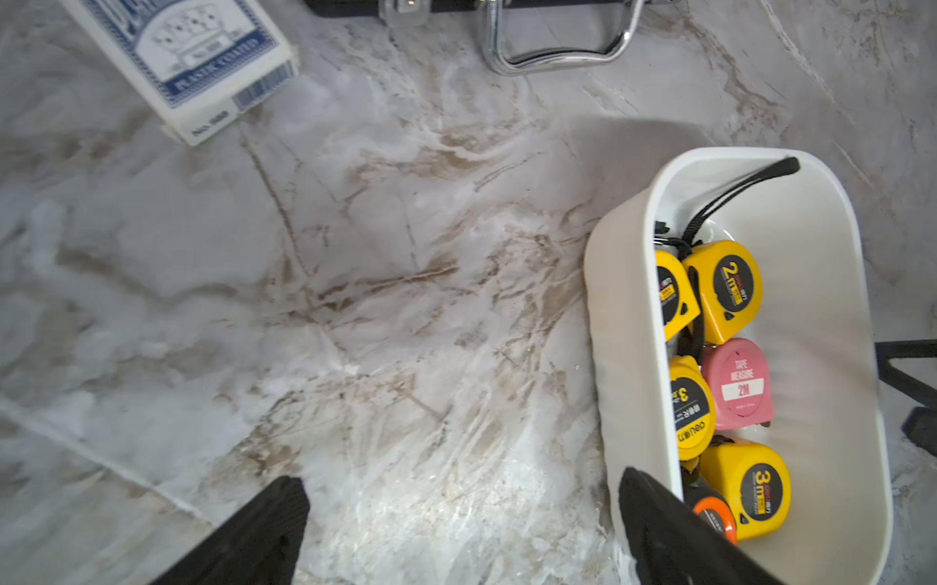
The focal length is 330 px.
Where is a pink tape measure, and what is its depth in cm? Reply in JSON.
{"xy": [737, 376], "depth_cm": 21.7}
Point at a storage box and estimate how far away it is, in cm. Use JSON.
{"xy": [792, 220], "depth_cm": 22.0}
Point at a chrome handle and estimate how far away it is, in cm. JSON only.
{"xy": [544, 59], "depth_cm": 20.7}
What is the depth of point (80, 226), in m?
0.145
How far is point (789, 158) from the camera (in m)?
0.184
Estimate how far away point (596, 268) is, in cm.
19.5
